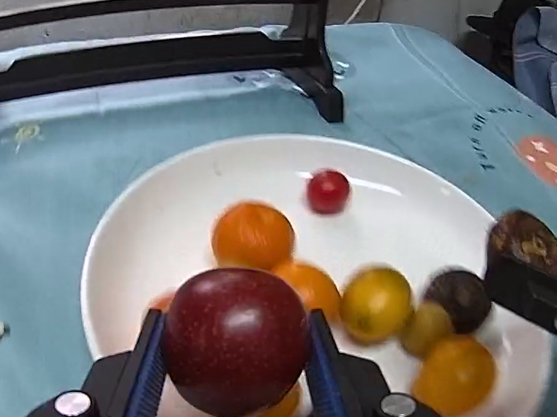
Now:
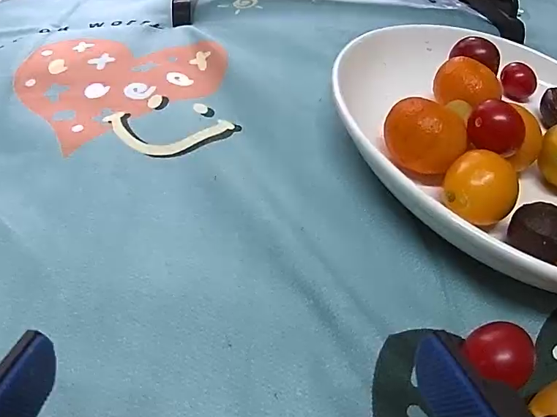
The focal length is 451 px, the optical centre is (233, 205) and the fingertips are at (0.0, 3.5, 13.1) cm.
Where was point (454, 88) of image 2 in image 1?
[230, 247]
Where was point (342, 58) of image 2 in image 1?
[102, 230]
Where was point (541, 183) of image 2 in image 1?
[346, 337]
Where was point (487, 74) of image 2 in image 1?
[271, 222]
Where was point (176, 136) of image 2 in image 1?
out of view
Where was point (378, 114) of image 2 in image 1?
[149, 288]
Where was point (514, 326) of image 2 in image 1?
out of view
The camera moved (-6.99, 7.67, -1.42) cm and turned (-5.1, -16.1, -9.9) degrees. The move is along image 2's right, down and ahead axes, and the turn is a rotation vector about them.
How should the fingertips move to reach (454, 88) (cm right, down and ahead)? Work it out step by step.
Same point in image 1: (230, 247)
Lens distortion: too large to triangulate
Depth by eye ≈ 23.6 cm
Right of the camera ≈ 13.0 cm
Down from the camera ≈ -6.8 cm
From the fingertips = (right, down, depth) − fingertips = (13.0, -6.8, 23.6) − (0.0, 3.5, 13.1) = (13.0, -10.3, 10.5) cm
Would closing now pinch that exact spot? no
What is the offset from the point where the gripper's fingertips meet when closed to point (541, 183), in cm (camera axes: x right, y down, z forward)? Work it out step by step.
Same point in image 1: (346, 337)
Lens distortion: too large to triangulate
Depth by eye ≈ 21.9 cm
Right of the camera ≈ 18.0 cm
Down from the camera ≈ -1.3 cm
From the fingertips = (right, down, depth) − fingertips = (18.0, -1.3, 21.9) − (0.0, 3.5, 13.1) = (18.0, -4.8, 8.8) cm
Would closing now pinch that exact spot? no
